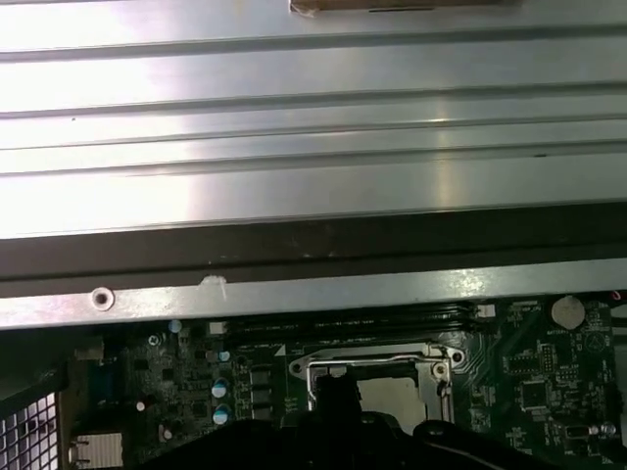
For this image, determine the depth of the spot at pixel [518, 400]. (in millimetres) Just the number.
228
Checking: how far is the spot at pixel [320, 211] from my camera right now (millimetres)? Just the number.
254
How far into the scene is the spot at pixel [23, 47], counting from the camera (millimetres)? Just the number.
250
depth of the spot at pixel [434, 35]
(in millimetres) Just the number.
256
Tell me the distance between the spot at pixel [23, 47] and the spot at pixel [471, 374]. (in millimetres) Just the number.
349
